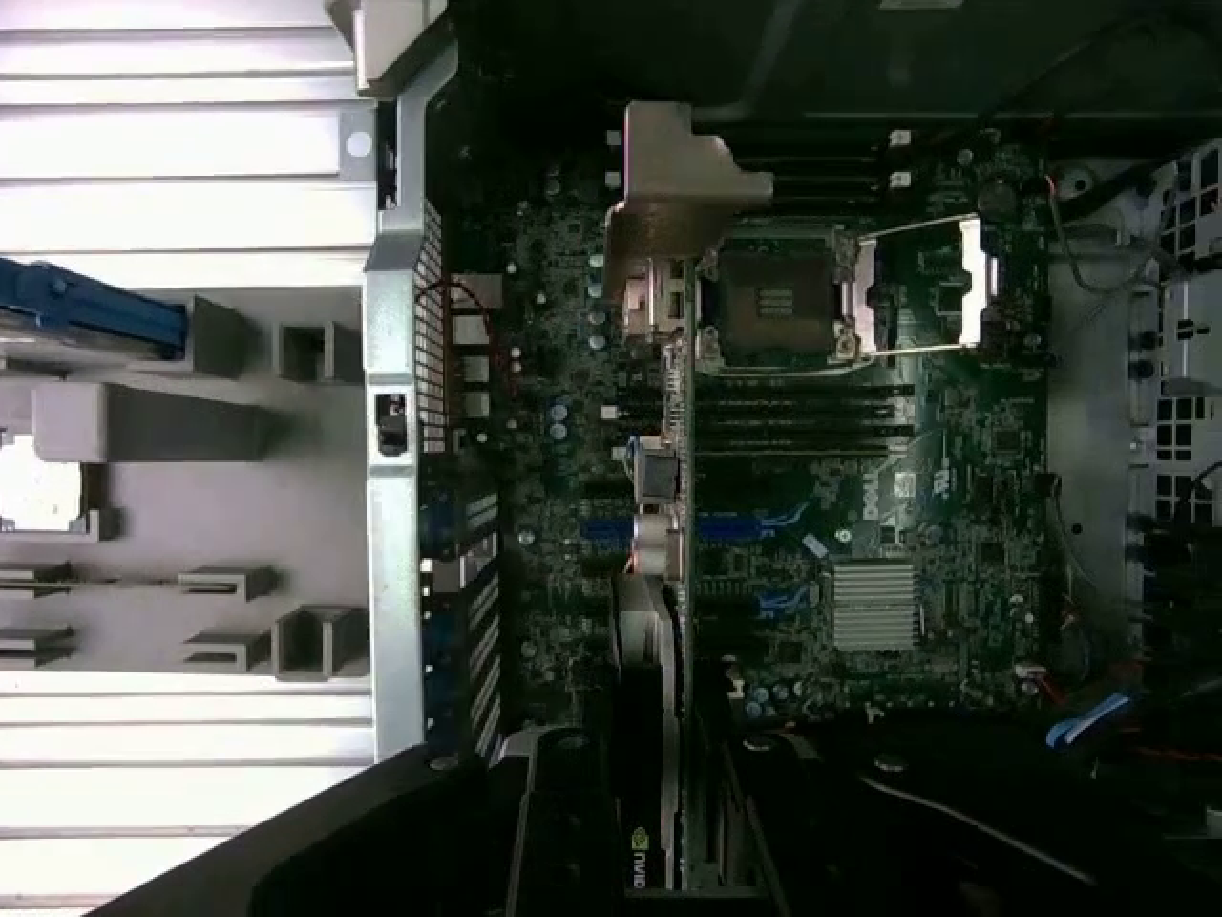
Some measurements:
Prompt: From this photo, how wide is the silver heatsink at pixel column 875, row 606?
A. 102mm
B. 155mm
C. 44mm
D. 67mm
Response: C.

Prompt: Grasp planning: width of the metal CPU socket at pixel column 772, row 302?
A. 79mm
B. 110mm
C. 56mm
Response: C.

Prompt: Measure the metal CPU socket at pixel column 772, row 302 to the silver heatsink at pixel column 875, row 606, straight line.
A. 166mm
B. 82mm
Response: A.

